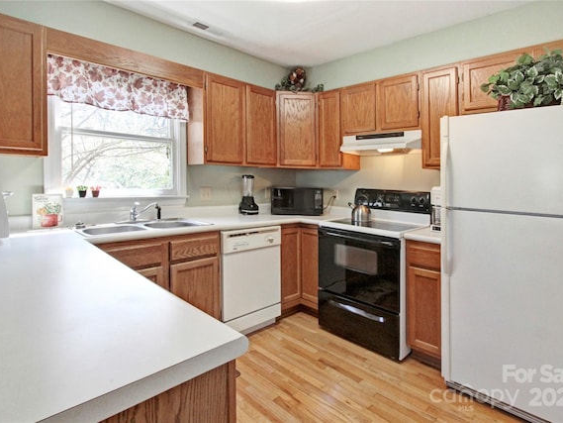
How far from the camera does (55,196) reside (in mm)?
2235

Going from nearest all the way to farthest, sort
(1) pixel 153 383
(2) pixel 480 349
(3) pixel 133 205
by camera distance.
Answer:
(1) pixel 153 383, (2) pixel 480 349, (3) pixel 133 205

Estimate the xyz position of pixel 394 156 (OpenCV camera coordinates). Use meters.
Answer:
(0.99, -0.49, 2.92)

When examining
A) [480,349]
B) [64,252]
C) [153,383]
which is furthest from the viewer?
[480,349]

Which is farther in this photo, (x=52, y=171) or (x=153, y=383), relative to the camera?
(x=52, y=171)

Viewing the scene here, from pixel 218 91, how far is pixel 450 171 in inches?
75.4

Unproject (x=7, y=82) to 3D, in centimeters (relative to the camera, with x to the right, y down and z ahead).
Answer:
(-146, -69, 182)

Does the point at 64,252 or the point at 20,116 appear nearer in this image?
the point at 64,252

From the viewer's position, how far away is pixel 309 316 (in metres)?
3.04

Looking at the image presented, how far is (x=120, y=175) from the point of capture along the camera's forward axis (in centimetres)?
265

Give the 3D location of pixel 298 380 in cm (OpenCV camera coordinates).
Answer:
(10, 104, 205)

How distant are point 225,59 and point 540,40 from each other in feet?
7.80

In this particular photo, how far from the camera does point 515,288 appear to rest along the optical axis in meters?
1.69

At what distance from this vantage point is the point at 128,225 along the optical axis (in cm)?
245

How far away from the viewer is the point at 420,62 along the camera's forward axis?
2712 millimetres

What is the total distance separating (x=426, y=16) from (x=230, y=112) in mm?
1665

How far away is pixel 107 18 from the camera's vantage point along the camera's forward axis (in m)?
2.35

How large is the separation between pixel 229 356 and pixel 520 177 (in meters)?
1.69

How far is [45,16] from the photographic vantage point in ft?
6.94

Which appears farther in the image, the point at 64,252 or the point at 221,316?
the point at 221,316

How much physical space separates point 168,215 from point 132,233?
768 mm

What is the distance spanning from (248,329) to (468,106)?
7.63 ft

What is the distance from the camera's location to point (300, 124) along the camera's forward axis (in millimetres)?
3206
